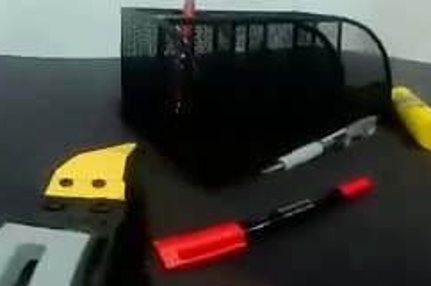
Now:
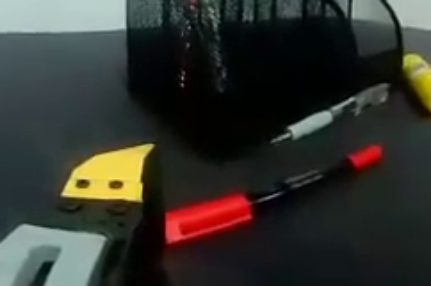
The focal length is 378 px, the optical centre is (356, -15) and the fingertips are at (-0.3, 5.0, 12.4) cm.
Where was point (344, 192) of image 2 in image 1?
[336, 221]
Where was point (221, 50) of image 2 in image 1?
[213, 80]
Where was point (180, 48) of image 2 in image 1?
[174, 77]
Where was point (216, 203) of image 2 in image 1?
[211, 230]
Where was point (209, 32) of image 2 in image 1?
[202, 63]
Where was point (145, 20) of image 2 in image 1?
[139, 49]
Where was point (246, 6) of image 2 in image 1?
[238, 38]
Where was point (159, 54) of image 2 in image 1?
[152, 81]
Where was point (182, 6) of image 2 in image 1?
[176, 38]
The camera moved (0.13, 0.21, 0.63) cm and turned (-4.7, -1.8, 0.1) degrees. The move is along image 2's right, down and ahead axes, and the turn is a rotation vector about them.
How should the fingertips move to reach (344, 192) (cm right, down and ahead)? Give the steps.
In image 1: (336, 221)
Lens distortion: too large to triangulate
Depth by eye ~ 17.5 cm
Right of the camera ~ -0.6 cm
Down from the camera ~ 10.8 cm
From the fingertips = (right, down, depth) - fingertips = (-0.6, 10.8, 17.5) - (-0.3, 5.0, 12.4) = (-0.3, 5.8, 5.1) cm
If I closed now, would that point be between the fingertips? no
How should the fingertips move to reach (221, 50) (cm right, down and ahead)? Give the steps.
In image 1: (213, 80)
Lens distortion: too large to triangulate
Depth by eye ~ 28.7 cm
Right of the camera ~ -10.8 cm
Down from the camera ~ 5.2 cm
From the fingertips = (right, down, depth) - fingertips = (-10.8, 5.2, 28.7) - (-0.3, 5.0, 12.4) = (-10.5, 0.2, 16.3) cm
If I closed now, would that point be between the fingertips? no
